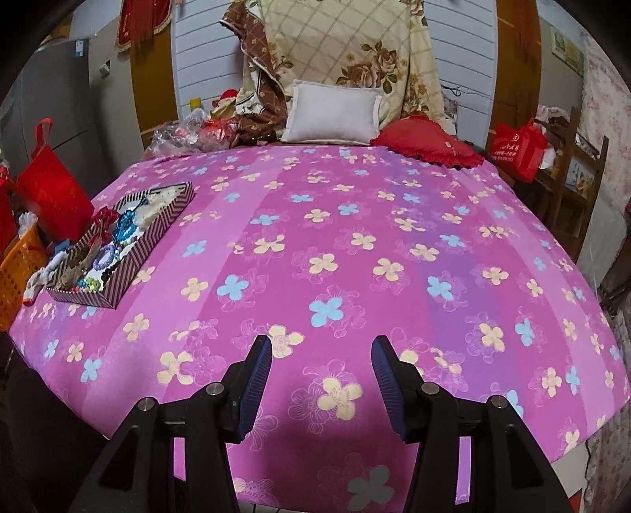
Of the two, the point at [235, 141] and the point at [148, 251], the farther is the point at [235, 141].
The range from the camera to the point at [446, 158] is 25.3 inches.
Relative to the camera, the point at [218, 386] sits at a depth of 2.9 inches.
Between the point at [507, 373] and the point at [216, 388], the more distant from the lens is the point at [507, 373].
